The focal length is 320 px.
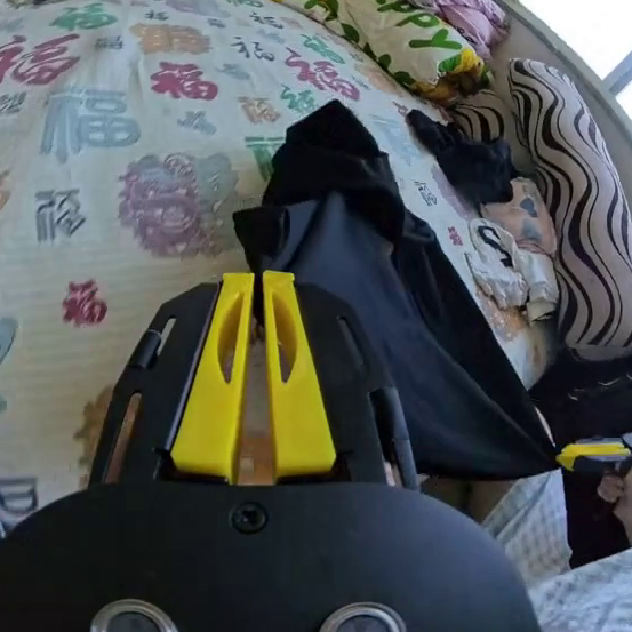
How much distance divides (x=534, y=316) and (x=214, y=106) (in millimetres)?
891

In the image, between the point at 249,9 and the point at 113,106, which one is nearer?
the point at 113,106

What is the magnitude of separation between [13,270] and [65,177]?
5.80 inches

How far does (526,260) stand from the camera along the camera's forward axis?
75.7 centimetres

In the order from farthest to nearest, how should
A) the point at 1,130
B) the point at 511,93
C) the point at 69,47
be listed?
the point at 511,93
the point at 69,47
the point at 1,130

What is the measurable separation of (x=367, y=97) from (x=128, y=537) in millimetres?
1014

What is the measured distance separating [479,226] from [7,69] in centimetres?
114.3

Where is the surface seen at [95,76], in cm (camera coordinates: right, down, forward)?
(-38.2, -42.2, 37.4)

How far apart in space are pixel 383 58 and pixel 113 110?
1.089 m

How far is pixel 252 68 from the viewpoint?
58.7 cm

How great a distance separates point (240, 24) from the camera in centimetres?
66.4

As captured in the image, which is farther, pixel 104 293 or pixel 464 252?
pixel 464 252

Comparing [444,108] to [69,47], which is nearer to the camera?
[69,47]

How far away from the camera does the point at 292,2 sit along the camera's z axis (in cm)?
88.0

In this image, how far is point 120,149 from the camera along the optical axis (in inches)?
14.29

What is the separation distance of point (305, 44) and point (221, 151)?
0.682 meters

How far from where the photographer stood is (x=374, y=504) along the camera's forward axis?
0.056 metres

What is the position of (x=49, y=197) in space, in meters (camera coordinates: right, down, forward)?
(-0.332, -0.141, 0.292)

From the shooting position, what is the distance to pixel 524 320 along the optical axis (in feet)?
2.542

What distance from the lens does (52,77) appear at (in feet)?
1.077

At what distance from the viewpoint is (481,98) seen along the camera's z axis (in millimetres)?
1074

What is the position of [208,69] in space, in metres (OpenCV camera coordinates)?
(-0.210, -0.515, 0.518)

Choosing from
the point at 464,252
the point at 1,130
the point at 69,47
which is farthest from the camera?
the point at 464,252
